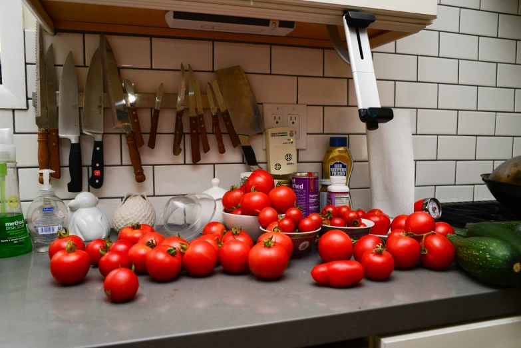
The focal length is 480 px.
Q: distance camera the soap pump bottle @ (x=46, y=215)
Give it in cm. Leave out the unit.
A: 100.8
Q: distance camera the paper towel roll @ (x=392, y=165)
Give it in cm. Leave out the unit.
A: 120.2
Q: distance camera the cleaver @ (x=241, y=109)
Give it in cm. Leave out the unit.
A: 123.2
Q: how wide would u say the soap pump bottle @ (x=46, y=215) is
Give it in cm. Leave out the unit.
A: 8.3
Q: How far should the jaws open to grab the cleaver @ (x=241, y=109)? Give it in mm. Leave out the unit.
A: 74
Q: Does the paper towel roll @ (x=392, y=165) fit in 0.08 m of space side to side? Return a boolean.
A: false
